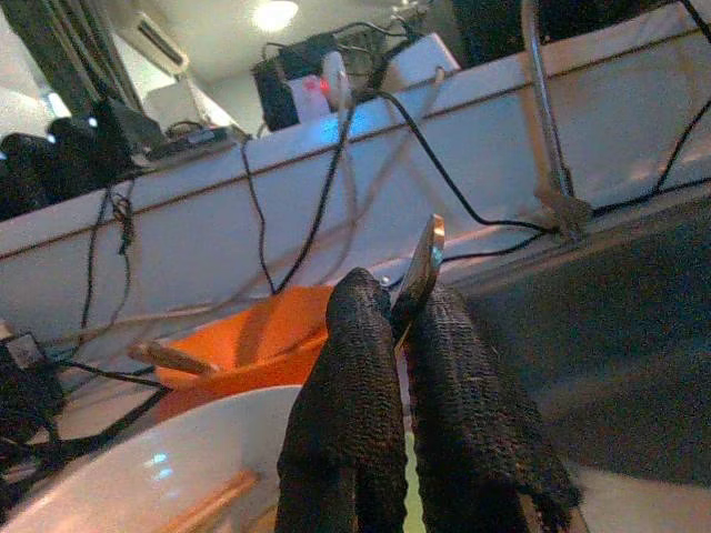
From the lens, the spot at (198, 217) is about 52.8 cm away.
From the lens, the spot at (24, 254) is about 52.0 cm away.
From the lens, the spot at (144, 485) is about 20.6 cm away.
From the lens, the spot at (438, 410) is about 6.4 cm away.
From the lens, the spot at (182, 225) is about 52.8 cm away.
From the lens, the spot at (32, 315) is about 53.5 cm away.
